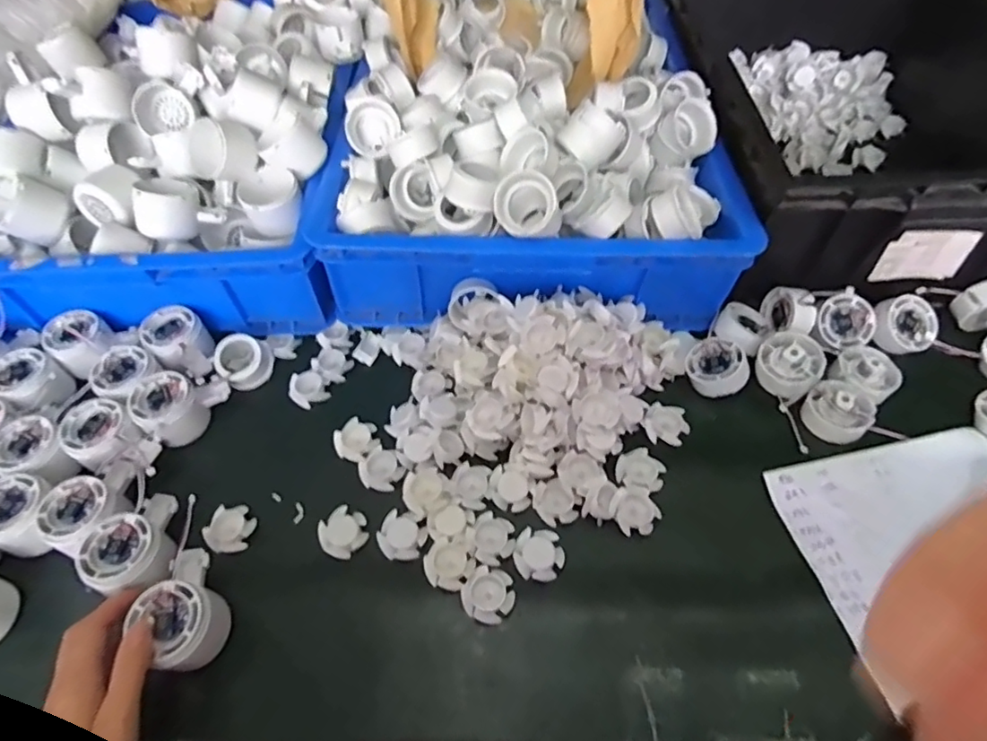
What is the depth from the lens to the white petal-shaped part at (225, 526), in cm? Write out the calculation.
Opposite edges: (202, 529), (255, 529)
Real span parallel to the image plane ≈ 4.7 cm
Apparent span = 255 - 202 = 53 px
Focal length ≈ 550 px
Distance = focal length × real span / apparent span = 550 × 4.7 / 53 = 48.8 cm
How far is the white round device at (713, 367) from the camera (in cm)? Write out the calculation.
Opposite edges: (684, 367), (750, 367)
Real span parallel to the image plane ≈ 6.4 cm
Apparent span = 750 - 684 = 66 px
Distance = focal length × real span / apparent span = 550 × 6.4 / 66 = 53.3 cm
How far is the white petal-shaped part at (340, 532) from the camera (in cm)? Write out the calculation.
Opposite edges: (324, 551), (363, 513)
Real span parallel to the image plane ≈ 4.7 cm
Apparent span = √((363 - 324)² + (551 - 513)²) = 54 px
Distance = focal length × real span / apparent span = 550 × 4.7 / 54 = 47.9 cm
